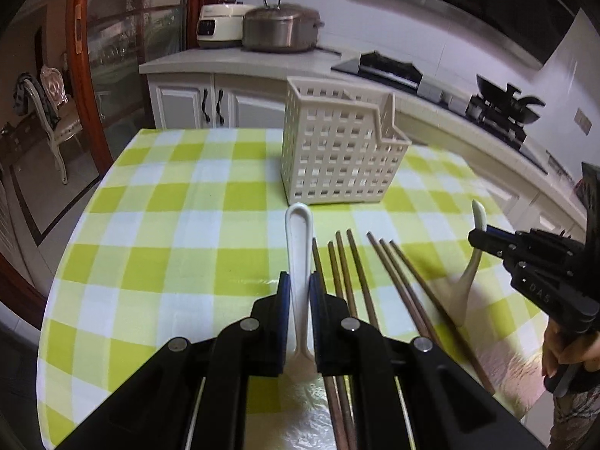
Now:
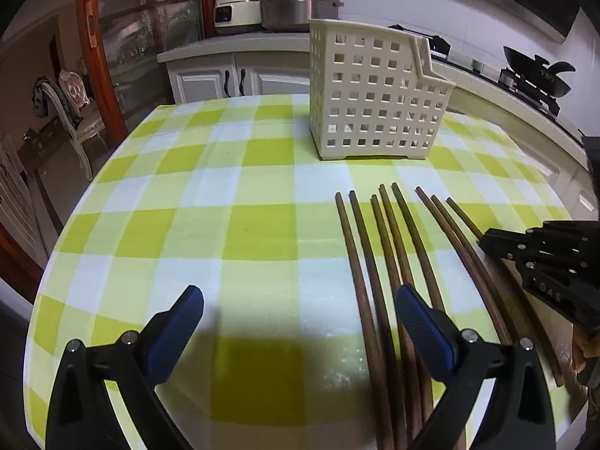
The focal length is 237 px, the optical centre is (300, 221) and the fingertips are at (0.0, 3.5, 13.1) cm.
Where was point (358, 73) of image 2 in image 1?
[325, 140]
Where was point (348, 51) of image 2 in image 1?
[318, 123]
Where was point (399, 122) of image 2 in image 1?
[357, 176]
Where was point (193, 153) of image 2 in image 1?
[179, 192]
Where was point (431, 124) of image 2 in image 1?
[386, 176]
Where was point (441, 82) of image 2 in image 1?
[398, 143]
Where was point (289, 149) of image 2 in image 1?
[262, 194]
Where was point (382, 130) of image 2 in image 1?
[342, 183]
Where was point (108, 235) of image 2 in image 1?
[110, 269]
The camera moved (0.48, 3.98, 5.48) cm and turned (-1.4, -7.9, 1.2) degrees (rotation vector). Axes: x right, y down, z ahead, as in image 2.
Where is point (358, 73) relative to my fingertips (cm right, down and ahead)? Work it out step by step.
Same point in image 1: (325, 140)
Lens distortion: too large to triangulate
Depth: about 17.4 cm
Right of the camera: about 5.1 cm
Down from the camera: about -13.1 cm
From the fingertips = (right, down, depth) - fingertips = (5.1, -13.1, 17.4) - (0.0, 3.5, 13.1) = (5.1, -16.6, 4.3) cm
Would the fingertips close on that exact spot? no
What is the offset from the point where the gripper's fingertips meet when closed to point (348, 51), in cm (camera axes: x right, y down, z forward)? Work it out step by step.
Same point in image 1: (318, 123)
Lens distortion: too large to triangulate
Depth: about 15.7 cm
Right of the camera: about 4.0 cm
Down from the camera: about -14.3 cm
From the fingertips = (right, down, depth) - fingertips = (4.0, -14.3, 15.7) - (0.0, 3.5, 13.1) = (4.0, -17.8, 2.6) cm
Would the fingertips close on that exact spot? no
